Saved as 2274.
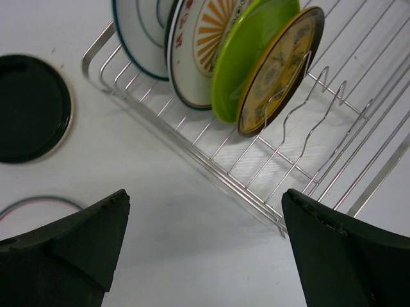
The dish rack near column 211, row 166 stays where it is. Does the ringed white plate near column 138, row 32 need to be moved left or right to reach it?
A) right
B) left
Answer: A
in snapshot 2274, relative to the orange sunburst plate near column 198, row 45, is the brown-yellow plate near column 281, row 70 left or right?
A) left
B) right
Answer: B
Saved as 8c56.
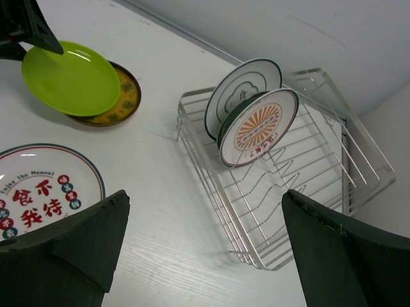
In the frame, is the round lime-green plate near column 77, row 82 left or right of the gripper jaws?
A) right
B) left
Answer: B
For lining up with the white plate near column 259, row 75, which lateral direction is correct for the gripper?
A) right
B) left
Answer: A
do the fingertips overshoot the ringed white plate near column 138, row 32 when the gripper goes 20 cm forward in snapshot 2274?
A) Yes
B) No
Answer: A
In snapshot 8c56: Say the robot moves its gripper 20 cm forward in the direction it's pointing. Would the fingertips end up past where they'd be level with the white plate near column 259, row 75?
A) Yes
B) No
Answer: B
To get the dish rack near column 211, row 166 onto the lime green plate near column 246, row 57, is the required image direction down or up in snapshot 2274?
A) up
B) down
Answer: A
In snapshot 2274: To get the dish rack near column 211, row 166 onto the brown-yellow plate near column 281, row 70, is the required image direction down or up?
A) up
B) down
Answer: A
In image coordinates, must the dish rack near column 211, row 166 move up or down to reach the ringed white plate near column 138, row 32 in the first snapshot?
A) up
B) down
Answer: A
